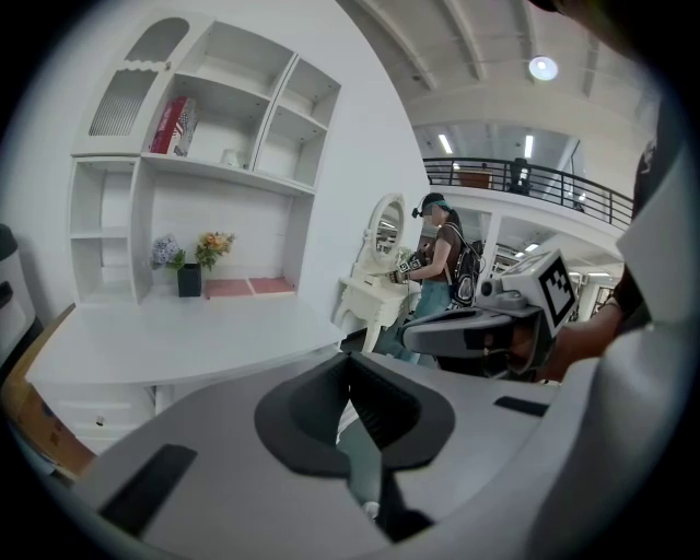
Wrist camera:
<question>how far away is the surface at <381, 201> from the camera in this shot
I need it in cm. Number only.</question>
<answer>141.0</answer>
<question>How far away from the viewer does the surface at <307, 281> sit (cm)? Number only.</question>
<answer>114.5</answer>
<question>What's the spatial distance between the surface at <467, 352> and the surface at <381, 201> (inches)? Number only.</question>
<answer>59.3</answer>
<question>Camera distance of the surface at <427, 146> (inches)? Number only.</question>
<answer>150.3</answer>
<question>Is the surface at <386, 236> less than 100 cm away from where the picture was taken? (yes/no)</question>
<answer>no</answer>
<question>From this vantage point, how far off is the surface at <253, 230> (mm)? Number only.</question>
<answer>793</answer>
